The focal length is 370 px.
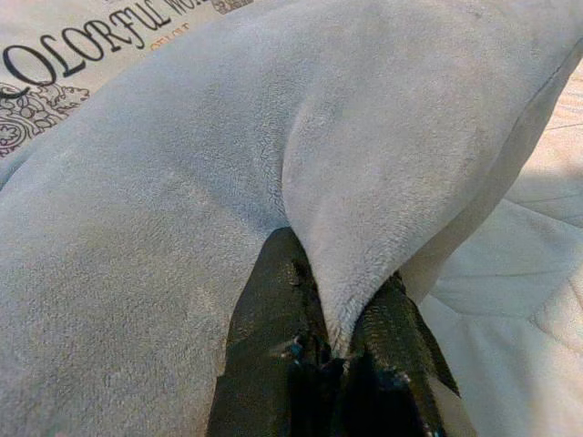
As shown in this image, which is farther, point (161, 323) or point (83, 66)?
point (83, 66)

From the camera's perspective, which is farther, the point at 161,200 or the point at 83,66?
the point at 83,66

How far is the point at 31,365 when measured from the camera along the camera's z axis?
0.227ft

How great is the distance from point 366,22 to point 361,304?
0.294 ft

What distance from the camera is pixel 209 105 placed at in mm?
111

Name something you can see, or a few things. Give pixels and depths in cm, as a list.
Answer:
- pillow (181, 181): 10.5 cm

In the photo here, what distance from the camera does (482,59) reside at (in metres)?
0.106

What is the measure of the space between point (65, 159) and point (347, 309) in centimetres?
10.3

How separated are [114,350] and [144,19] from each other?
712 mm

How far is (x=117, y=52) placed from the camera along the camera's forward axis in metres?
0.551

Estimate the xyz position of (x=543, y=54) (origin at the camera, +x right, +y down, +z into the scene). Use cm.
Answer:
(8.3, -5.4, 12.1)

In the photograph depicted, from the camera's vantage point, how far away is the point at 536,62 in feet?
0.383

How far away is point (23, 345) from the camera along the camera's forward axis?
0.071 metres

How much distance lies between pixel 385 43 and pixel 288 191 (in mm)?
54

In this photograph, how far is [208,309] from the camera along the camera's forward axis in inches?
3.26

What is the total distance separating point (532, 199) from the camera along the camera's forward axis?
0.305 metres

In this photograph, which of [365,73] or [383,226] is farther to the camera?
[365,73]

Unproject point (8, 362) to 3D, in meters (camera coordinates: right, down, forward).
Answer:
(-0.053, 0.027, 0.069)
